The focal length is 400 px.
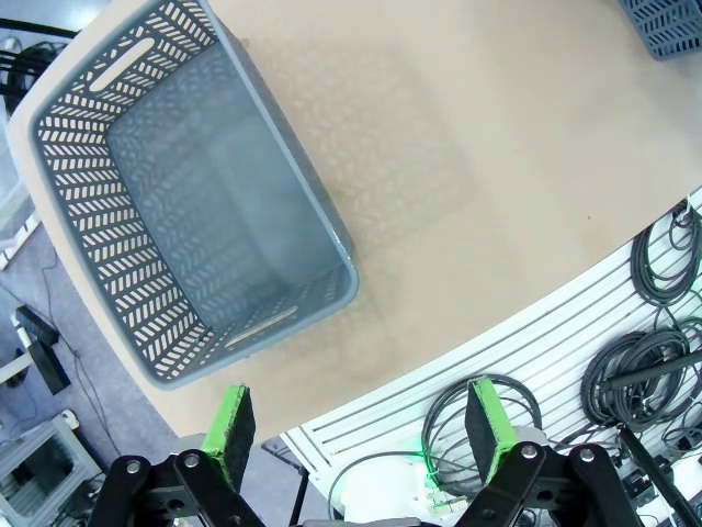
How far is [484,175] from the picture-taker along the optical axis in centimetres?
38.4

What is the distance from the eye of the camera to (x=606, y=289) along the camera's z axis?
1.762 ft

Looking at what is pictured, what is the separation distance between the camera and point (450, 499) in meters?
0.59

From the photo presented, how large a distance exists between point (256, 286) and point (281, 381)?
4.75 inches

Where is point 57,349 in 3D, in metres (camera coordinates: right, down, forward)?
(-1.403, 0.407, 1.517)

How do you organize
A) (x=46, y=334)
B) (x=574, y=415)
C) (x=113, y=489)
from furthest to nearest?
(x=46, y=334), (x=574, y=415), (x=113, y=489)

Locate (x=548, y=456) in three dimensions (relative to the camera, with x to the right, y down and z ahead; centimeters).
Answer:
(5.5, 5.2, 9.0)

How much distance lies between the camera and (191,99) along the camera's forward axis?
0.39 metres

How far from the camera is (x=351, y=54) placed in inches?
14.46

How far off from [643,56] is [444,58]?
0.26 metres

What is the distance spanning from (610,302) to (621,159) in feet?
0.91

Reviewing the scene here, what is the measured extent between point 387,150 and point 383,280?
0.441ft

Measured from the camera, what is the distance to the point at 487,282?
0.41 m

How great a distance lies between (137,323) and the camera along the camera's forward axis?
0.34 m

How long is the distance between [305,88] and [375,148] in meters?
0.10

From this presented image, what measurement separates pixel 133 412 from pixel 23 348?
0.77 meters

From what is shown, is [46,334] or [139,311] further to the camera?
[46,334]

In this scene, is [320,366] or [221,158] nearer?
[221,158]

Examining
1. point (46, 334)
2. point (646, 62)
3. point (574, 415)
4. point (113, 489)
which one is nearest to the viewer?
point (113, 489)

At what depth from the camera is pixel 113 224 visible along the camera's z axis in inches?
14.51

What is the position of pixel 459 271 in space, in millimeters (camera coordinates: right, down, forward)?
(117, 7, 408)

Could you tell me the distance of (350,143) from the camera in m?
0.39

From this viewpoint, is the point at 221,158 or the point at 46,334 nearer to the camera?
the point at 221,158
